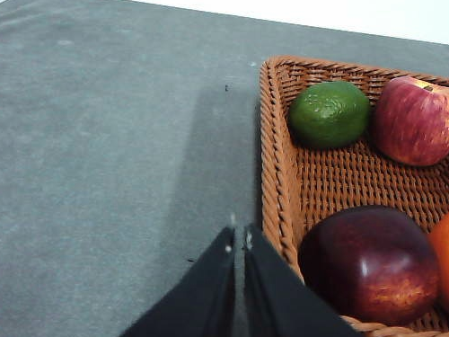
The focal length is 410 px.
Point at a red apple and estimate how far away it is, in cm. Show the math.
Location: (418, 117)
Endpoints: (406, 162), (428, 83)
Apparent size = sqrt((428 - 406)**2 + (162 - 83)**2) = 82 px
Real size ~ 6.8 cm
Distance from the camera = focal length * real size / apparent size = 410 * 6.8 / 82 = 34.0 cm
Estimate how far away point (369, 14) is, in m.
0.708
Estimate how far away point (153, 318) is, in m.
0.078
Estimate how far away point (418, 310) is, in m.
0.195
